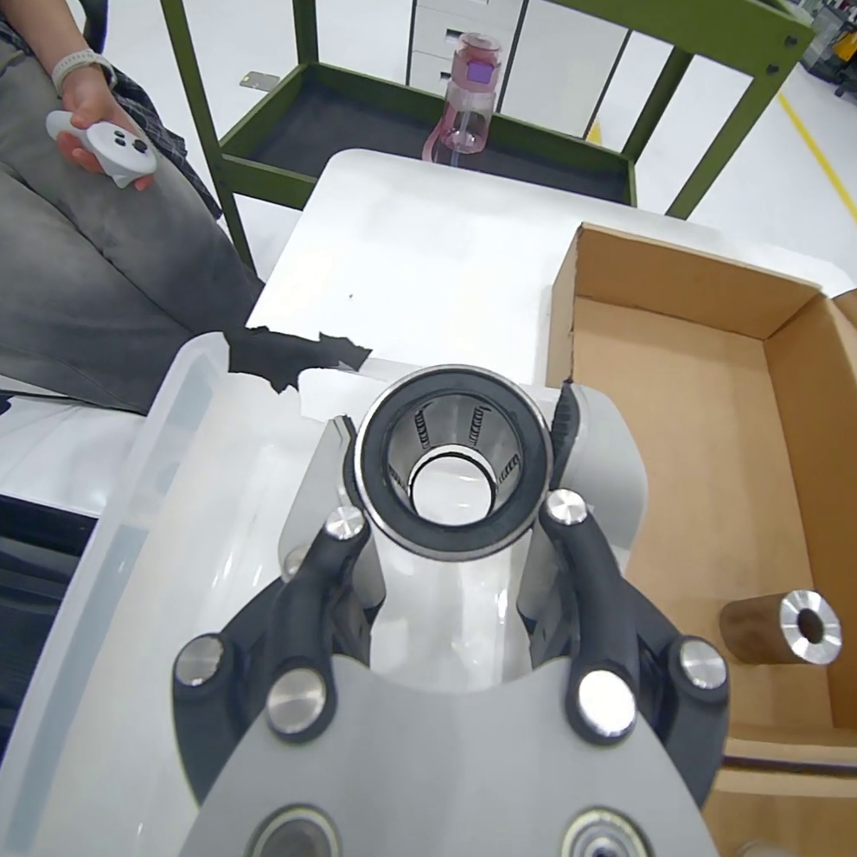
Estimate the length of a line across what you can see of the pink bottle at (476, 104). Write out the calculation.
Physical size ≈ 7.4 cm
Opposite edges: (446, 95), (493, 110)
Size in the image = √((493 − 446)² + (110 − 95)²) = 49 px
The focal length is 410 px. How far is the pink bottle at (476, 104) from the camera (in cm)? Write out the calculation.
Depth = focal length × physical size / size in the image = 410 × 7.4 / 49 = 61.9 cm
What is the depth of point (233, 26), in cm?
172.7
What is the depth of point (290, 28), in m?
1.794
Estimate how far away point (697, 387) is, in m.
0.342
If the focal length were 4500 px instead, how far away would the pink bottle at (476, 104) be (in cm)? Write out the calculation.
Depth = focal length × physical size / size in the image = 4500 × 7.4 / 49 = 679.6 cm
